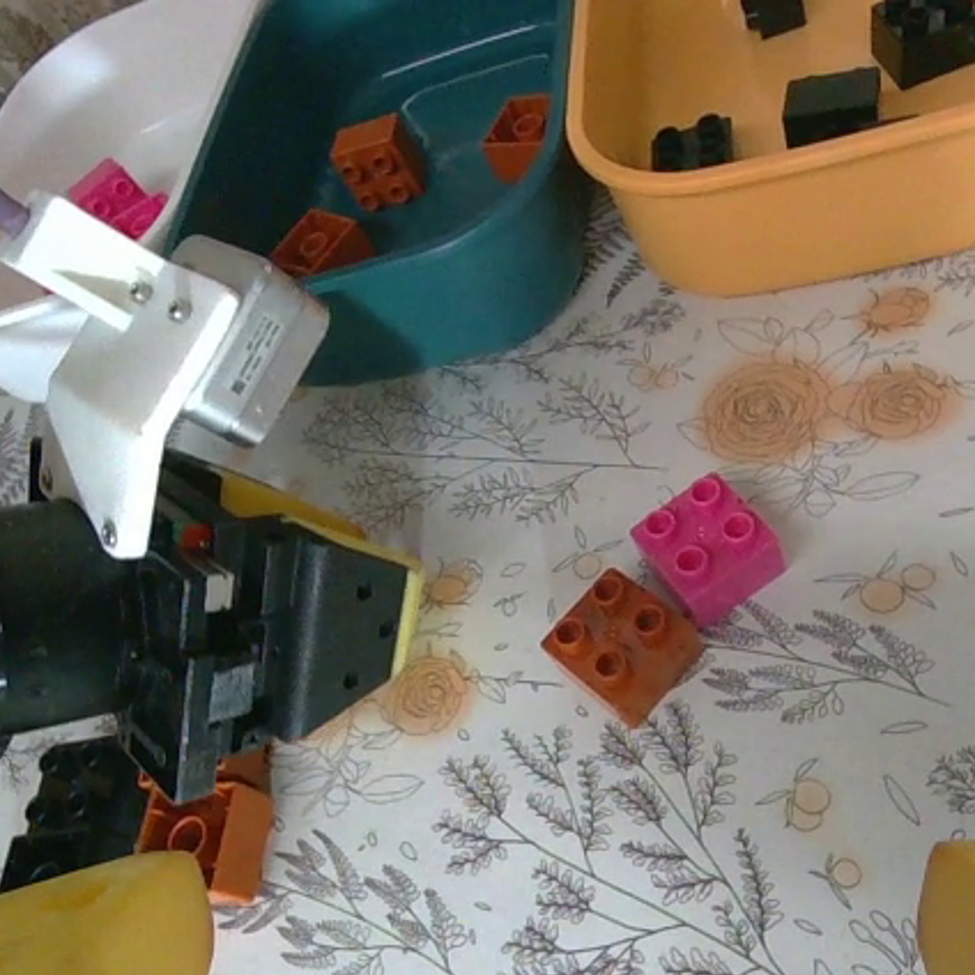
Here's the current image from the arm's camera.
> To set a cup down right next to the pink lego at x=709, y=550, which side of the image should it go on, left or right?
right
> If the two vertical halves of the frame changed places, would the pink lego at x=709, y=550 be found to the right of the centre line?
no
